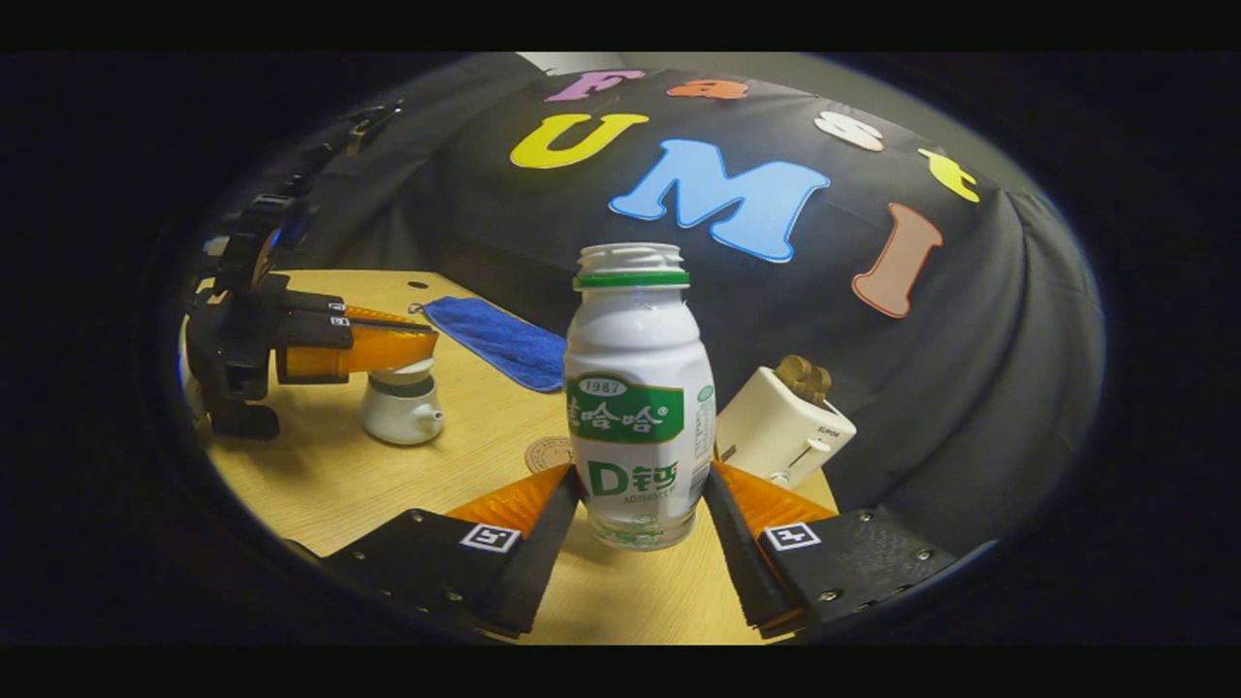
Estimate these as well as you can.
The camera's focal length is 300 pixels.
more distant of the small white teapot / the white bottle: small white teapot
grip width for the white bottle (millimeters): 56
